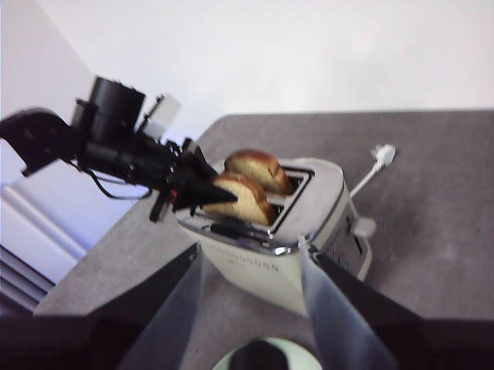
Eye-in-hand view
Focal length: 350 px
- Tell me the up/down offset of the toaster seen at column 256, row 256 relative to the end effector's line of sight in the wrist image. I need it in cm.
= down: 16.1
- Along the gripper's pointing direction, how far is the fingertip plane from the bread seen at column 259, row 166? I need it in cm. Digits only.
= 33.1
- How far to the side of the end effector does the bread seen at column 259, row 166 lie? I need it in cm.
= right: 1.0
- How far forward along the approach axis does the toaster seen at column 256, row 256 sit relative to the gripper's fingertips? I need it in cm. Digits only.
= 24.4
